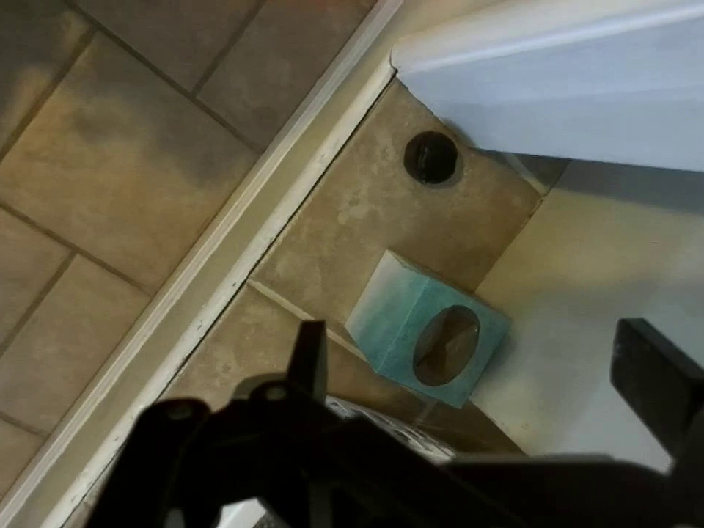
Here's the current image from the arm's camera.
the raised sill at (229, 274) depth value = 61.3 centimeters.
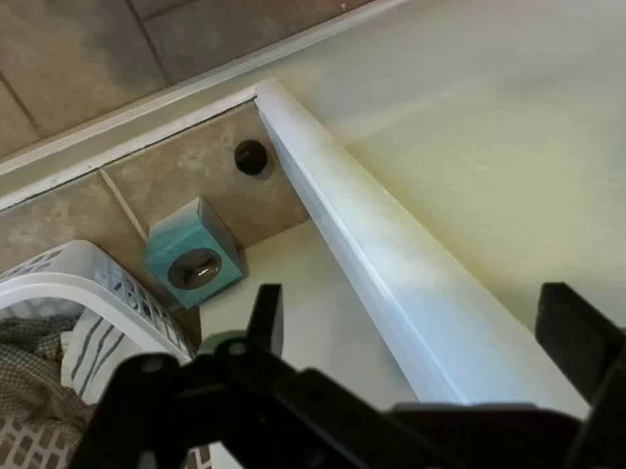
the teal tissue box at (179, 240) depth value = 75.2 centimeters.
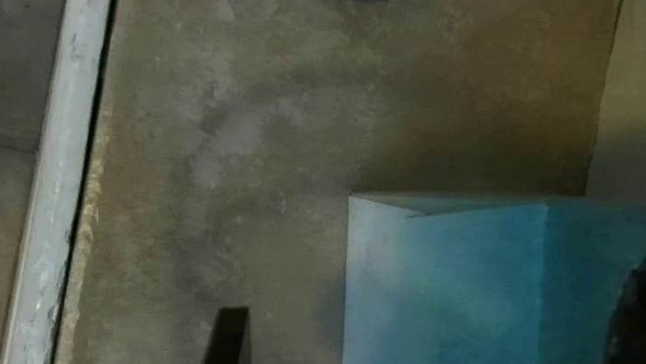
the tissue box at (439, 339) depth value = 23.3 centimeters.
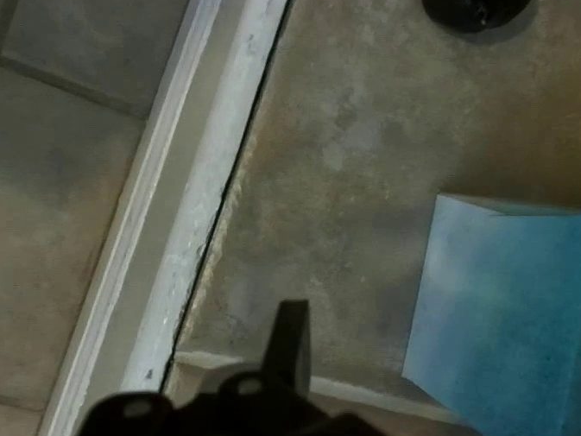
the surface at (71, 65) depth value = 63.3 centimeters.
